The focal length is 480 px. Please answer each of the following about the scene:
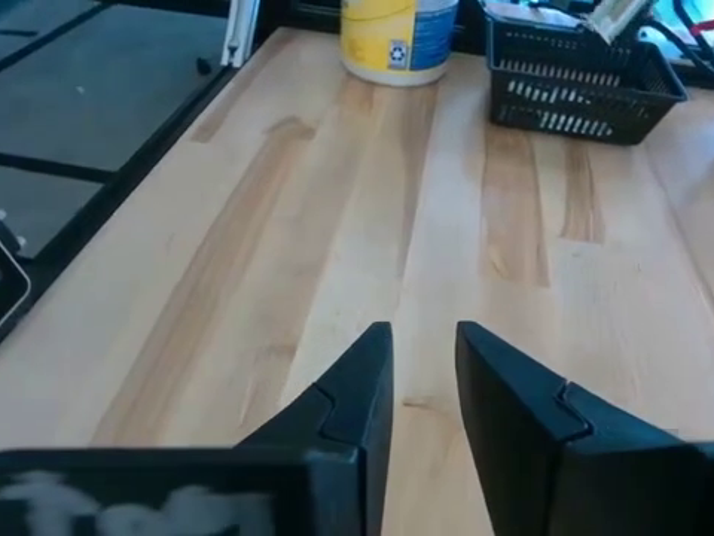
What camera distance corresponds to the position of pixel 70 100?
1967 mm

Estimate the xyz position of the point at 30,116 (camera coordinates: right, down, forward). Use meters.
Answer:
(-1.207, -0.560, 1.867)

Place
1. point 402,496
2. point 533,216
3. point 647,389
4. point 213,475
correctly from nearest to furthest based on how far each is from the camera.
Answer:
point 213,475 < point 402,496 < point 647,389 < point 533,216

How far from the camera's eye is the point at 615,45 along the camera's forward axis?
44.0 cm

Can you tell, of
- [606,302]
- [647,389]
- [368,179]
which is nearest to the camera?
[647,389]

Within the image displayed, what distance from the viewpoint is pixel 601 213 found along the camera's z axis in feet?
1.088

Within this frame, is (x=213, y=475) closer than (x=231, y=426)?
Yes

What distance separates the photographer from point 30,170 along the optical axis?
64.58 inches

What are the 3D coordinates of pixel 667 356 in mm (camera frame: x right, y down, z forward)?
(167, 48, 249)

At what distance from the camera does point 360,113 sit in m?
0.413

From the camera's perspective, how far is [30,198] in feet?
5.043

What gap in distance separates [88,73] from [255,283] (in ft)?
7.583

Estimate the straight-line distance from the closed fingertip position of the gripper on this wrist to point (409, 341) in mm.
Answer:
146

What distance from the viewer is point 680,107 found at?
1.479 ft

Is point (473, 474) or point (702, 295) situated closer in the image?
point (473, 474)

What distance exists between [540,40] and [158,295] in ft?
1.350

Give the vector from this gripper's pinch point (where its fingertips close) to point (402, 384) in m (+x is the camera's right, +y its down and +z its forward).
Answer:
(0.004, 0.038, 0.126)

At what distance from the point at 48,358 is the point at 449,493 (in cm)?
19.6

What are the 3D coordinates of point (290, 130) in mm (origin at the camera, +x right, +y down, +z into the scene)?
(-52, -110, 390)

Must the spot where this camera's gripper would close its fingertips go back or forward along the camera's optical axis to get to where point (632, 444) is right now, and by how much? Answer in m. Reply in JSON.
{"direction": "back", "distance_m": 0.053}

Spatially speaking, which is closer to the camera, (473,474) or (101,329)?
(473,474)

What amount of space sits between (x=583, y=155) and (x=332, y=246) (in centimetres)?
23.1

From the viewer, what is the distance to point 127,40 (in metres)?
2.390

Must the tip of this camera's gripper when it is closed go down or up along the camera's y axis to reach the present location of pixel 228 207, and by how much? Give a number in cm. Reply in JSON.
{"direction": "up", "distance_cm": 5.7}

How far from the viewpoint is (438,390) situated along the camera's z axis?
233 millimetres

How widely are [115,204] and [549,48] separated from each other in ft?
1.329

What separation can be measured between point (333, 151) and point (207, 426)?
0.226m
